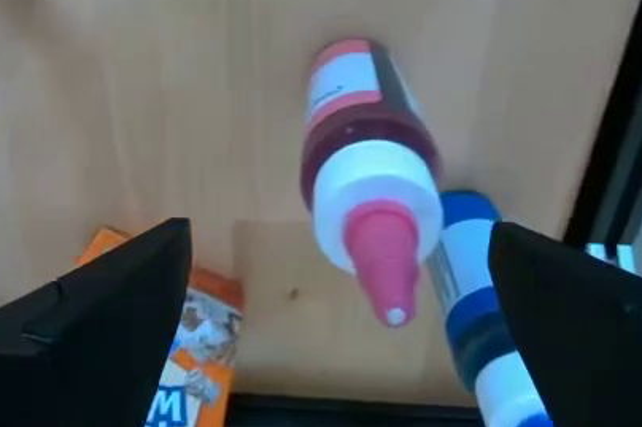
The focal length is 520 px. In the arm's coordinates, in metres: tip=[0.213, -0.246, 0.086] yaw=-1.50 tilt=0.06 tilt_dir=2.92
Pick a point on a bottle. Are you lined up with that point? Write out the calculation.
Bottle: at (369, 165)
Going straight down, the gripper lands at: (338, 242)
Error right in the image ≈ 0.006 m
Error up in the image ≈ 0.016 m
Image right, in the arm's axes = (cos(yaw), sin(yaw)) = (cos(-1.50), sin(-1.50)) = (0.071, -0.997)
Image up, in the arm's axes = (-sin(yaw), cos(yaw)) = (0.997, 0.071)
Move = error right × image right + error up × image up = 0.006 × (0.071, -0.997) + 0.016 × (0.997, 0.071) = (0.016, -0.005) m
New position = tip + move = (0.213, -0.246) + (0.016, -0.005) = (0.229, -0.251) m
Length of the move = √(0.016² + (-0.005)²) = 0.017 m
Lined up (within 0.02 m)? 0.017 < 0.02, so yes
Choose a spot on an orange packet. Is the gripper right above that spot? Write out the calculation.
Orange packet: at (193, 396)
Going straight down, the gripper lands at: (338, 242)
Error right in the image ≈ -0.046 m
Error up in the image ≈ -0.089 m
Image right, in the arm's axes = (cos(yaw), sin(yaw)) = (cos(-1.50), sin(-1.50)) = (0.071, -0.997)
Image up, in the arm's axes = (-sin(yaw), cos(yaw)) = (0.997, 0.071)
Move = error right × image right + error up × image up = -0.046 × (0.071, -0.997) + (-0.089) × (0.997, 0.071) = (-0.092, 0.040) m
New position = tip + move = (0.213, -0.246) + (-0.092, 0.040) = (0.121, -0.206) m
Length of the move = √((-0.092)² + 0.040²) = 0.100 m
Lined up (within 0.02 m)? 0.100 ≥ 0.02, so no
